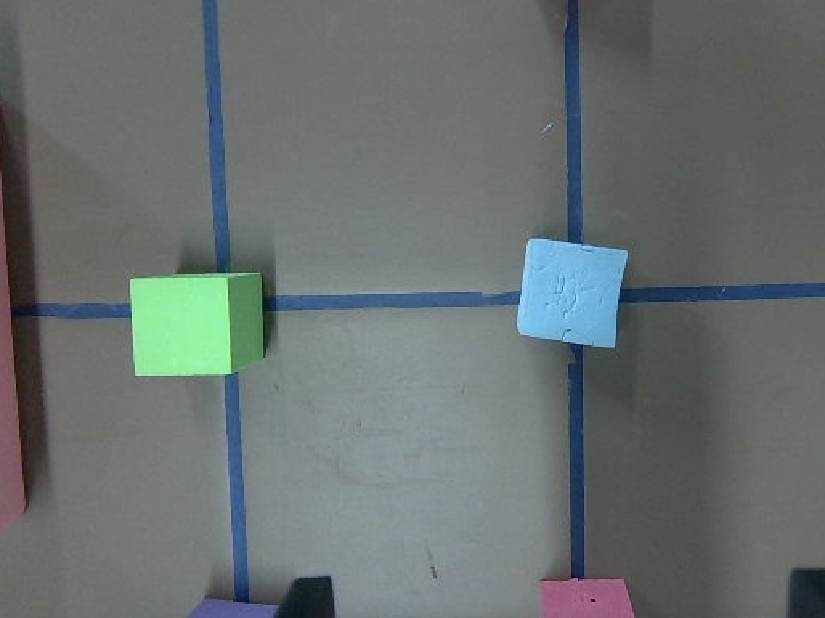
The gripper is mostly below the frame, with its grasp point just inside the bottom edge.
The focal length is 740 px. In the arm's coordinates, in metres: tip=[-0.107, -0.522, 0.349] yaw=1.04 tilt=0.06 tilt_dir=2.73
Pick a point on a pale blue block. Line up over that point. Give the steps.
Pale blue block: at (570, 280)
Going straight down, the gripper lands at: (525, 379)
Error right in the image ≈ 0.027 m
Error up in the image ≈ 0.068 m
Image right, in the arm's axes = (cos(yaw), sin(yaw)) = (cos(1.04), sin(1.04)) = (0.506, 0.862)
Image up, in the arm's axes = (-sin(yaw), cos(yaw)) = (-0.862, 0.506)
Move = error right * image right + error up * image up = 0.027 * (0.506, 0.862) + 0.068 * (-0.862, 0.506) = (-0.045, 0.058) m
Goal = tip + move = (-0.107, -0.522) + (-0.045, 0.058) = (-0.152, -0.464) m
Distance to move = sqrt((-0.045)^2 + 0.058^2) = 0.073 m
Lined up before moving (within 0.02 m)? 0.073 >= 0.02, so no
